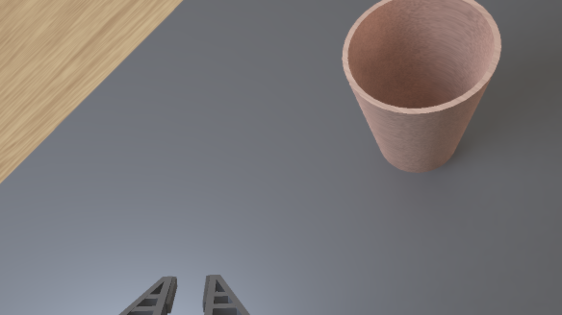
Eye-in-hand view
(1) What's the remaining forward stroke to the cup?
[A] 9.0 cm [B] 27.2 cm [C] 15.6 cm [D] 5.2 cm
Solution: [C]
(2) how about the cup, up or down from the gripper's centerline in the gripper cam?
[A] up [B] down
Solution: [A]
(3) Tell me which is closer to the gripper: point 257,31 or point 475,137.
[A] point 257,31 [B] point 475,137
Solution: [B]
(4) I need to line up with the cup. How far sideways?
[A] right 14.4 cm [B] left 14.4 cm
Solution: [A]
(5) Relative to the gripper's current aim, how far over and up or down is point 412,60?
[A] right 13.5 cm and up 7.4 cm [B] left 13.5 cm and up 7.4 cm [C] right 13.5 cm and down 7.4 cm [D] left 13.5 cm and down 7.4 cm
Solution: [A]
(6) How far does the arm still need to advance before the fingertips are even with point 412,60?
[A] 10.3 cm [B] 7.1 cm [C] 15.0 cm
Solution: [C]
